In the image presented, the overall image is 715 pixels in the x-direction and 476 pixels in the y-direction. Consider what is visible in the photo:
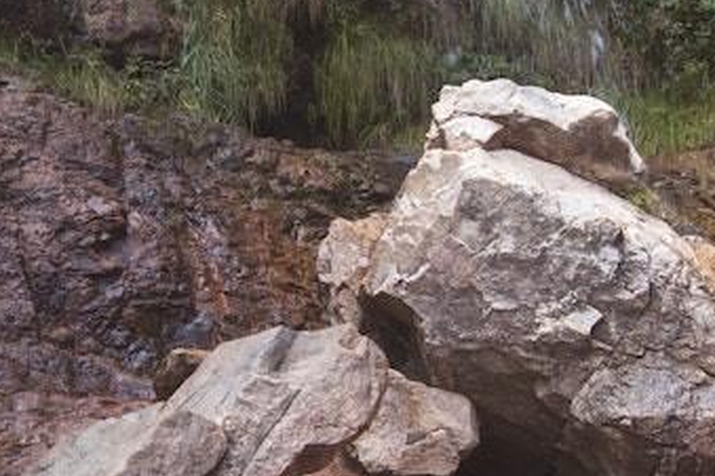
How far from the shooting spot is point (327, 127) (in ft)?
26.9

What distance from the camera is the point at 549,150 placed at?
5478 millimetres

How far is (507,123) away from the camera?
5444 mm

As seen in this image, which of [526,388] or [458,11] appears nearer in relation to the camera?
[526,388]

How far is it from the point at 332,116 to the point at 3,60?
7.10ft

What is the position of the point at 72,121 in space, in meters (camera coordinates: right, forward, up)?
(-1.44, 6.45, 0.59)

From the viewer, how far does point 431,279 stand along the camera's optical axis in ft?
16.3

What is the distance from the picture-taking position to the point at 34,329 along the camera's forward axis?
555cm

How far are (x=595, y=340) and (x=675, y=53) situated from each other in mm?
4438

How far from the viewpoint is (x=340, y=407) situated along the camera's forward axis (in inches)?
145

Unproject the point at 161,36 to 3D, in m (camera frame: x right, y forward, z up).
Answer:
(-1.19, 7.72, 1.22)

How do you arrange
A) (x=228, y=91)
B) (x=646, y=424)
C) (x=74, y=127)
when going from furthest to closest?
1. (x=228, y=91)
2. (x=74, y=127)
3. (x=646, y=424)

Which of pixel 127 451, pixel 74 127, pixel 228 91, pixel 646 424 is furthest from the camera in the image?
pixel 228 91

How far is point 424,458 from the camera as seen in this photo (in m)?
4.84

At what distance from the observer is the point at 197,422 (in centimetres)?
354

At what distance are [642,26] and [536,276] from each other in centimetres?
452

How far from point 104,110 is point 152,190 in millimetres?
737

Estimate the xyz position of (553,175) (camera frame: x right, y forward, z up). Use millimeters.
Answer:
(779, 5232, 249)

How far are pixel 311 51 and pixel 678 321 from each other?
162 inches

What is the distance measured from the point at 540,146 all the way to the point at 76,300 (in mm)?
2144

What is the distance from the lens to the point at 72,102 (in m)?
6.68

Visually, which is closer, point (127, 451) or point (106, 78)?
point (127, 451)

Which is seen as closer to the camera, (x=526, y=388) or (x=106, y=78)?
(x=526, y=388)
